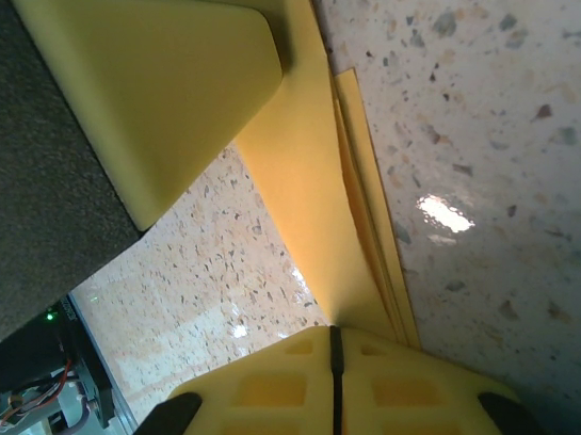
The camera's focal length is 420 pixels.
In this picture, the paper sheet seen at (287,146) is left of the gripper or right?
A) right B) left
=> B
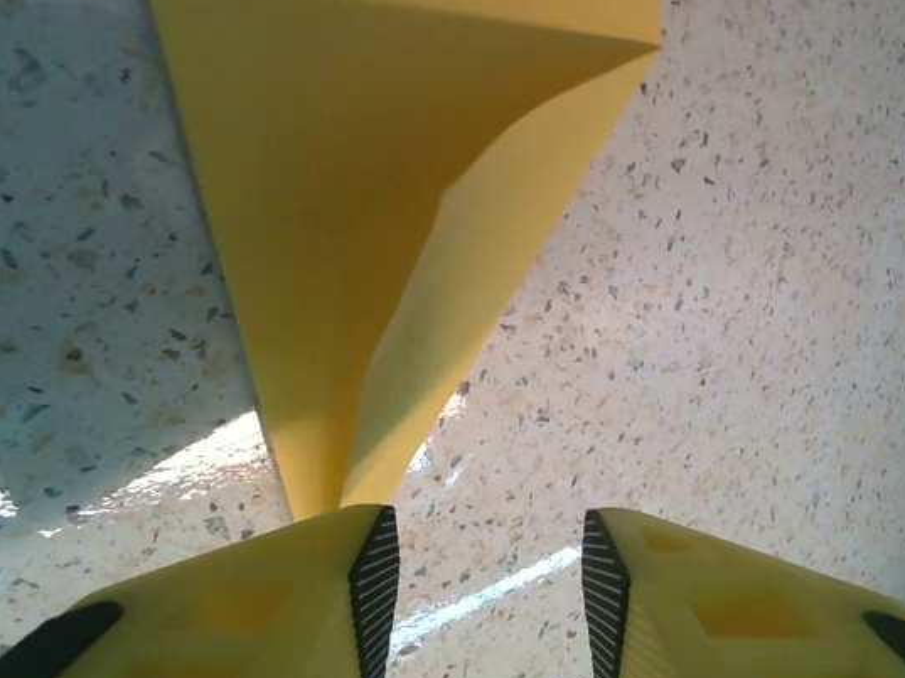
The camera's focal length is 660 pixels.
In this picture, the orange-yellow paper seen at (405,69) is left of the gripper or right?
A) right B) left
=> B
